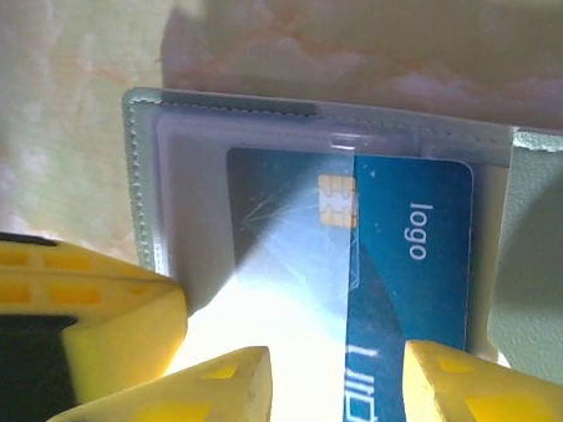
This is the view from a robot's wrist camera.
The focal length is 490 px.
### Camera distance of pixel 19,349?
Maybe 9.0 centimeters.

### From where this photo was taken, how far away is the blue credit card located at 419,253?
Roughly 9.5 centimeters.

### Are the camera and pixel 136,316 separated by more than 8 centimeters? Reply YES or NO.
YES.

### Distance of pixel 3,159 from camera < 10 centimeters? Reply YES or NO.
NO.

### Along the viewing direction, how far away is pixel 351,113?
About 10.5 centimeters.

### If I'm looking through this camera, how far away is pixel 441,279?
Estimated at 9.4 centimeters.

